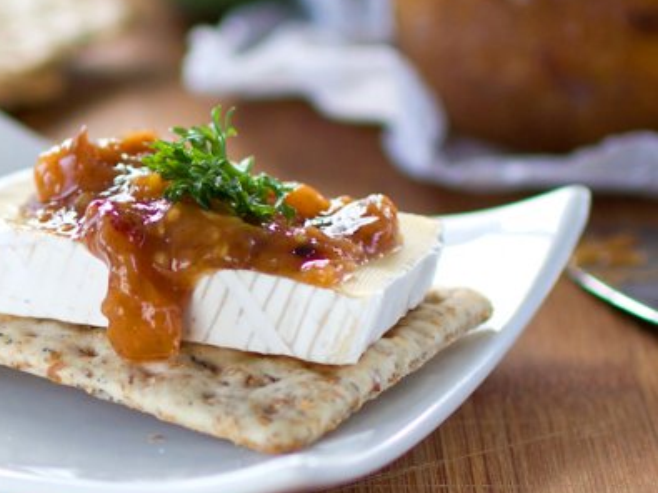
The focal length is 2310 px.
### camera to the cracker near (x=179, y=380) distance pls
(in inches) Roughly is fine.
That's 11 in.

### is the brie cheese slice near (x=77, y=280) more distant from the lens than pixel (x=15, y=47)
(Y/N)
N

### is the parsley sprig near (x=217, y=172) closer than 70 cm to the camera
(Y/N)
Y

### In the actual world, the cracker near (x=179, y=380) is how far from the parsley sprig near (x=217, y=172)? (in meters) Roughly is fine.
Approximately 0.03 m.

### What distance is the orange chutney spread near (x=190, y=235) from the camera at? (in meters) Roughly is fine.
Its depth is about 0.28 m.

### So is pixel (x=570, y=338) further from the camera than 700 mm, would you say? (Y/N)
N

